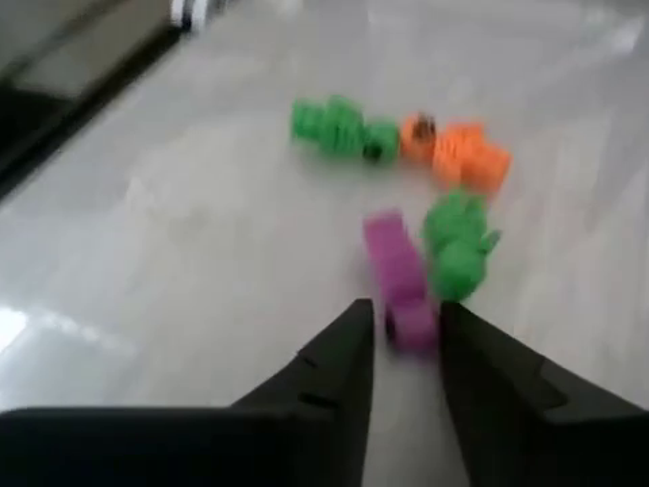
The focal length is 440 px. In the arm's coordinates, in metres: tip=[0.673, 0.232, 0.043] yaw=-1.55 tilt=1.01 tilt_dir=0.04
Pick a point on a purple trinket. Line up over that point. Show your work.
Purple trinket: pixel (395, 271)
Where the gripper would land: (405, 320)
Offset right in the picture ≈ -0.003 m
Offset up in the picture ≈ 0.011 m
Picture right, in the arm's axes = (cos(yaw), sin(yaw)) = (cos(-1.55), sin(-1.55)) = (0.021, -1.000)
Picture up, in the arm's axes = (-sin(yaw), cos(yaw)) = (1.000, 0.021)
Move = offset right × picture right + offset up × picture up = -0.003 × (0.021, -1.000) + 0.011 × (1.000, 0.021) = (0.011, 0.003) m
Goal = tip + move = (0.673, 0.232) + (0.011, 0.003) = (0.684, 0.235) m
Length of the move = √(0.011² + 0.003²) = 0.011 m
Lined up before moving (within 0.02 m)? 0.011 < 0.02, so yes
